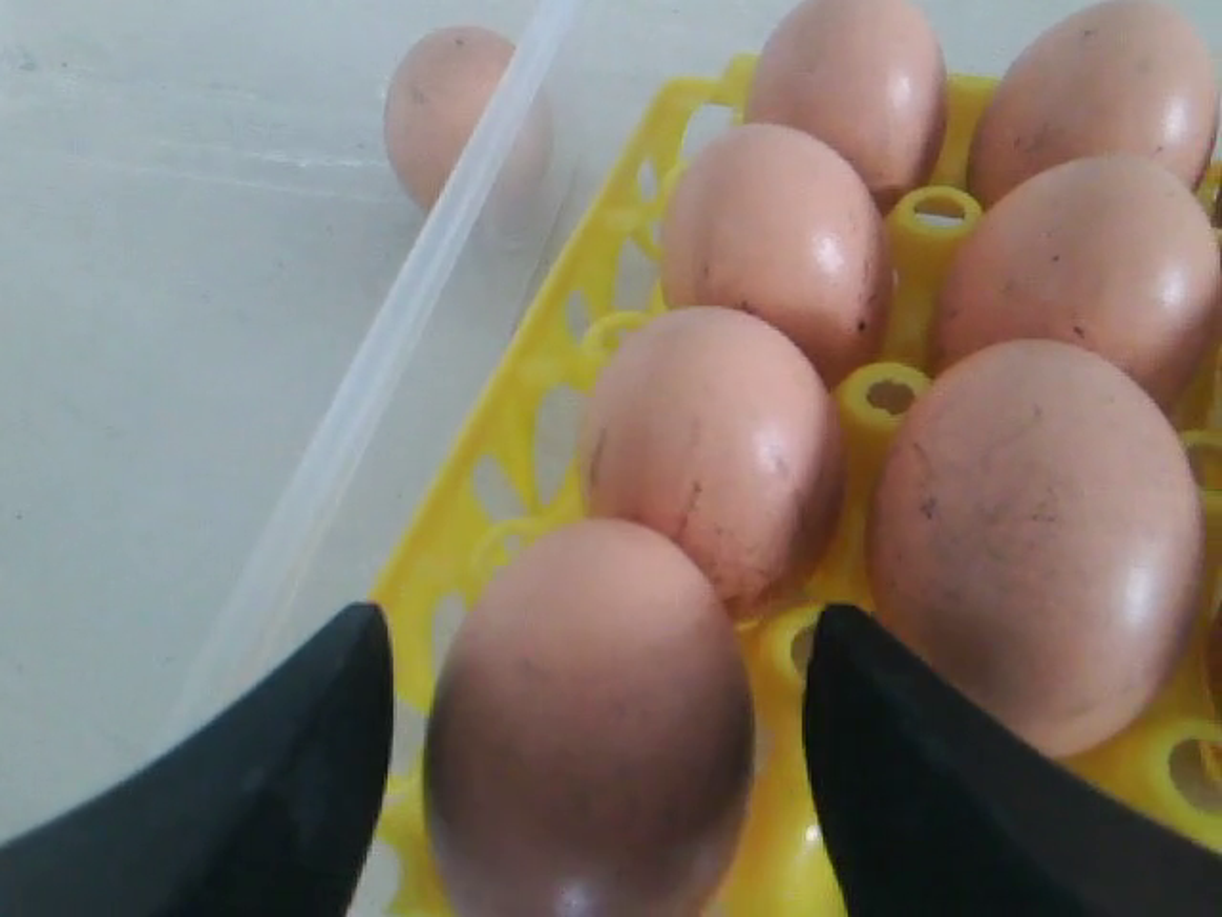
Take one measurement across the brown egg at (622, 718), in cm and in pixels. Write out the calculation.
Actual size ≈ 3.8 cm
Edge pixels: (430, 718), (753, 718)
Size in pixels = 753 - 430 = 323 px
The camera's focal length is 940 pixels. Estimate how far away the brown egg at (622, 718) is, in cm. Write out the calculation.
Depth = focal length * actual size / size in pixels = 940 * 3.8 / 323 = 11.1 cm
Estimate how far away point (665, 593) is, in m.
0.113
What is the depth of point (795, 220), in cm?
15.8
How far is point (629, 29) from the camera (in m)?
0.321
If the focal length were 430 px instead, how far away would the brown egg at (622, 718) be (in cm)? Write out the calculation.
Depth = focal length * actual size / size in pixels = 430 * 3.8 / 323 = 5.1 cm
